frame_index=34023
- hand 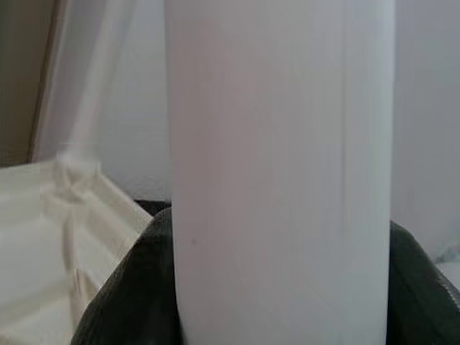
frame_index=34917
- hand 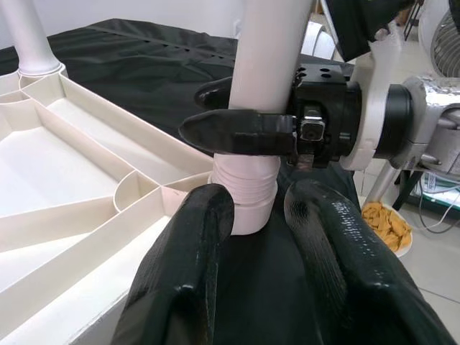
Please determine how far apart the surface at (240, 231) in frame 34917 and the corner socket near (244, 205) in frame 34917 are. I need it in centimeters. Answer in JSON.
{"value_cm": 2.9}
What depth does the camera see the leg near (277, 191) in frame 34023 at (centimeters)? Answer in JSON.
{"value_cm": 5.5}
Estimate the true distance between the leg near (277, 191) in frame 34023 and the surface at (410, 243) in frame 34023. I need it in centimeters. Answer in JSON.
{"value_cm": 2.8}
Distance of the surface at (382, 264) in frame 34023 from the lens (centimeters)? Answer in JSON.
{"value_cm": 6.0}
